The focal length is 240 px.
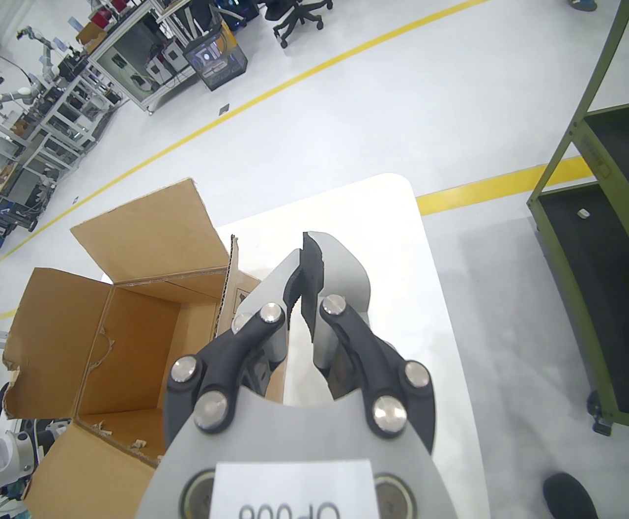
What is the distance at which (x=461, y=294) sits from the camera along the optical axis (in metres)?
0.840

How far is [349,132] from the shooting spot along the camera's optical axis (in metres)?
1.443

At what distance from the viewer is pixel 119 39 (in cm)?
252.3

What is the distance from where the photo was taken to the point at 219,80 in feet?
8.044

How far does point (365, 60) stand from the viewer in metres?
1.658

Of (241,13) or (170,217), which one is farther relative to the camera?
(241,13)

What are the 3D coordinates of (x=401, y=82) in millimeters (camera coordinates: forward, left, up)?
(1422, -605, 1055)

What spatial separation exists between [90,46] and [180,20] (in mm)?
1163

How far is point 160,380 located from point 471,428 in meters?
0.569

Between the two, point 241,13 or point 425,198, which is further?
point 241,13

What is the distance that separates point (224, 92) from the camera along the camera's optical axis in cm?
241.8

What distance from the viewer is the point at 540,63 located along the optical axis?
41.96 inches

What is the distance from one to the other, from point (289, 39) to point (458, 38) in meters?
1.670

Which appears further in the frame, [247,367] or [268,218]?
[268,218]

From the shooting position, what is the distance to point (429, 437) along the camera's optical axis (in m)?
0.056

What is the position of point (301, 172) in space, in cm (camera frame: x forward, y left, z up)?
(148.3, 2.9, 49.0)

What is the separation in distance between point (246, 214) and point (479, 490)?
1.526 m
